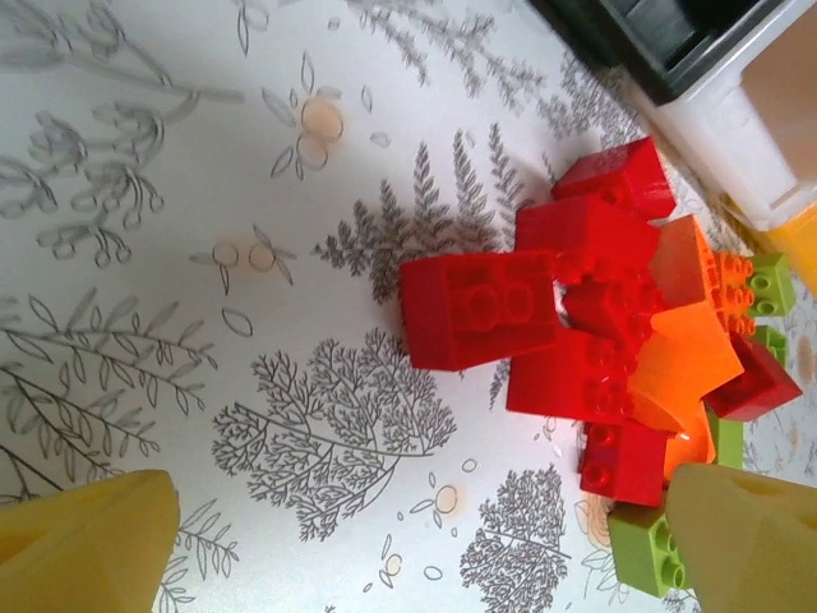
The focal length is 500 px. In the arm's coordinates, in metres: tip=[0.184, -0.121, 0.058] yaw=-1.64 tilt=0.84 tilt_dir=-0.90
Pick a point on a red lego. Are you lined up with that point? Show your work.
Red lego: at (478, 309)
Where the gripper would land, going straight down: (305, 449)
Offset right in the picture ≈ 0.045 m
Offset up in the picture ≈ 0.037 m
Picture right, in the arm's axes = (cos(yaw), sin(yaw)) = (cos(-1.64), sin(-1.64)) = (-0.069, -0.998)
Picture up, in the arm's axes = (-sin(yaw), cos(yaw)) = (0.998, -0.069)
Move = offset right × picture right + offset up × picture up = 0.045 × (-0.069, -0.998) + 0.037 × (0.998, -0.069) = (0.034, -0.047) m
Goal = tip + move = (0.184, -0.121) + (0.034, -0.047) = (0.218, -0.168) m
Length of the move = √(0.034² + (-0.047)²) = 0.058 m
Lined up (within 0.02 m)? 0.058 ≥ 0.02, so no
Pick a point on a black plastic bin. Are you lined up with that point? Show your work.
Black plastic bin: at (668, 41)
Where the gripper would land, going straight down: (305, 449)
Offset right in the picture ≈ 0.133 m
Offset up in the picture ≈ 0.143 m
Picture right, in the arm's axes = (cos(yaw), sin(yaw)) = (cos(-1.64), sin(-1.64)) = (-0.069, -0.998)
Picture up, in the arm's axes = (-sin(yaw), cos(yaw)) = (0.998, -0.069)
Move = offset right × picture right + offset up × picture up = 0.133 × (-0.069, -0.998) + 0.143 × (0.998, -0.069) = (0.134, -0.143) m
Goal = tip + move = (0.184, -0.121) + (0.134, -0.143) = (0.318, -0.264) m
Length of the move = √(0.134² + (-0.143)²) = 0.196 m
Lined up (within 0.02 m)? 0.196 ≥ 0.02, so no
